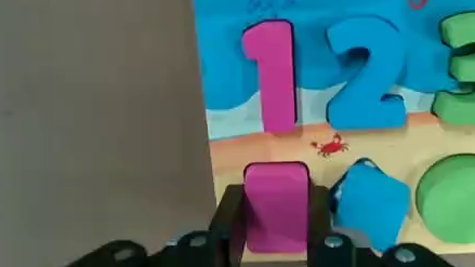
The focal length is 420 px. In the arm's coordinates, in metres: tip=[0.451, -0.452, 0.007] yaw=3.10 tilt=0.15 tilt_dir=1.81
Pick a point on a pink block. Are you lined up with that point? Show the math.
Pink block: pixel (275, 187)
Going straight down, the gripper lands at: (278, 207)
Offset right in the picture ≈ -0.001 m
Offset up in the picture ≈ 0.017 m
Picture right, in the arm's axes = (cos(yaw), sin(yaw)) = (cos(3.10), sin(3.10)) = (-0.999, 0.042)
Picture up, in the arm's axes = (-sin(yaw), cos(yaw)) = (-0.042, -0.999)
Move = offset right × picture right + offset up × picture up = -0.001 × (-0.999, 0.042) + 0.017 × (-0.042, -0.999) = (0.000, -0.017) m
Goal = tip + move = (0.451, -0.452) + (0.000, -0.017) = (0.451, -0.469) m
Distance to move = √(0.000² + (-0.017)²) = 0.017 m
Lined up (within 0.02 m)? 0.017 < 0.02, so yes
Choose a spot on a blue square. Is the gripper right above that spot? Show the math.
Blue square: pixel (374, 203)
Going straight down, the gripper lands at: (278, 207)
Offset right in the picture ≈ 0.032 m
Offset up in the picture ≈ 0.011 m
Picture right, in the arm's axes = (cos(yaw), sin(yaw)) = (cos(3.10), sin(3.10)) = (-0.999, 0.042)
Picture up, in the arm's axes = (-sin(yaw), cos(yaw)) = (-0.042, -0.999)
Move = offset right × picture right + offset up × picture up = 0.032 × (-0.999, 0.042) + 0.011 × (-0.042, -0.999) = (-0.032, -0.010) m
Goal = tip + move = (0.451, -0.452) + (-0.032, -0.010) = (0.419, -0.462) m
Distance to move = √((-0.032)² + (-0.010)²) = 0.034 m
Lined up (within 0.02 m)? 0.034 ≥ 0.02, so no
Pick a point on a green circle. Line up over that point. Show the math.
Green circle: pixel (463, 192)
Going straight down, the gripper lands at: (278, 207)
Offset right in the picture ≈ 0.060 m
Offset up in the picture ≈ 0.016 m
Picture right, in the arm's axes = (cos(yaw), sin(yaw)) = (cos(3.10), sin(3.10)) = (-0.999, 0.042)
Picture up, in the arm's axes = (-sin(yaw), cos(yaw)) = (-0.042, -0.999)
Move = offset right × picture right + offset up × picture up = 0.060 × (-0.999, 0.042) + 0.016 × (-0.042, -0.999) = (-0.061, -0.013) m
Goal = tip + move = (0.451, -0.452) + (-0.061, -0.013) = (0.390, -0.465) m
Distance to move = √((-0.061)² + (-0.013)²) = 0.062 m
Lined up already (within 0.02 m)? 0.062 ≥ 0.02, so no
